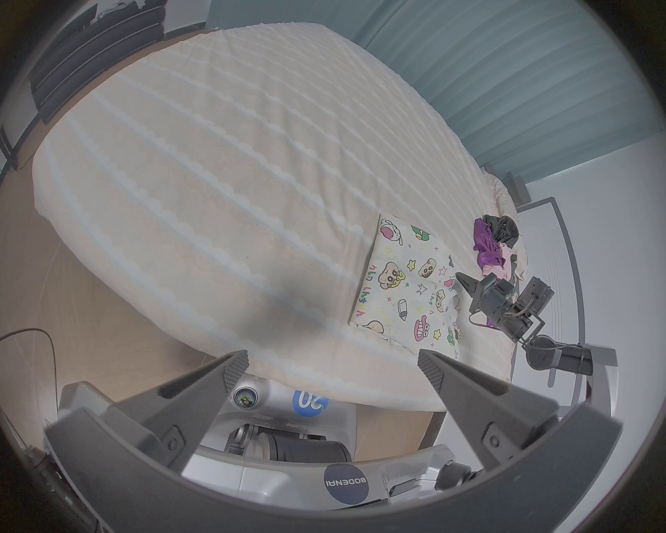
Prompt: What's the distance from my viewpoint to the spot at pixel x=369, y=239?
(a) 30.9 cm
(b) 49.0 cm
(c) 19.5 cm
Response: a

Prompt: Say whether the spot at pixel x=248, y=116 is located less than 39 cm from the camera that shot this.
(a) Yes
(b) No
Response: a

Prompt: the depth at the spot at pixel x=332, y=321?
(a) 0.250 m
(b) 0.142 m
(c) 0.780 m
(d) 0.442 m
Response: a

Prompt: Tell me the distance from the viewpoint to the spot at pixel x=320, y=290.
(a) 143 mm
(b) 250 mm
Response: b

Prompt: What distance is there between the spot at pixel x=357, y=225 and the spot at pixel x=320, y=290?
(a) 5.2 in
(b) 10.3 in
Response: a

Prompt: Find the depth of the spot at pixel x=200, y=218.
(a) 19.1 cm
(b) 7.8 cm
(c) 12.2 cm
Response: a

